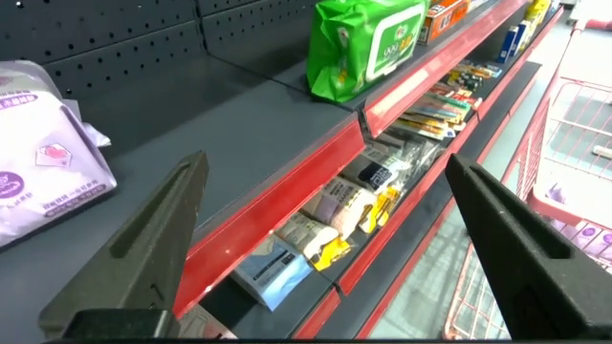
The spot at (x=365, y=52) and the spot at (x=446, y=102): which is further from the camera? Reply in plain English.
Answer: That would be the spot at (x=446, y=102).
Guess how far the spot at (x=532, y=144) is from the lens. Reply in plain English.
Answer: Estimated at 790 mm.
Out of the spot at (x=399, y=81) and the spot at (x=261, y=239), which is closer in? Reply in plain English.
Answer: The spot at (x=261, y=239), it seems.
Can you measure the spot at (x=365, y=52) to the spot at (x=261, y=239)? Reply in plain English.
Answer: Looks like 236 mm.
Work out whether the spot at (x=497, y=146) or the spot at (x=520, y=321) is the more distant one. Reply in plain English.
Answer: That's the spot at (x=497, y=146).
